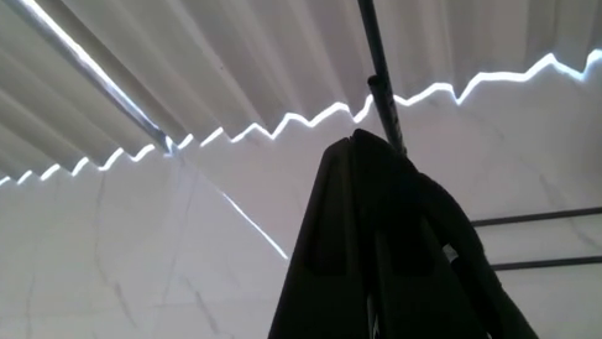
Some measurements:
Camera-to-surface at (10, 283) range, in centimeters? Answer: Roughly 176 centimetres
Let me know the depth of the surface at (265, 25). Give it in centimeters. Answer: Roughly 142 centimetres
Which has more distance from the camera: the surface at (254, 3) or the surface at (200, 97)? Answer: The surface at (200, 97)
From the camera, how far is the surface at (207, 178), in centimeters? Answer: Roughly 170 centimetres
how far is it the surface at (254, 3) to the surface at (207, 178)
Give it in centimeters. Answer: Roughly 73 centimetres
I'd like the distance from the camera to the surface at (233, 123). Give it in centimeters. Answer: Roughly 180 centimetres
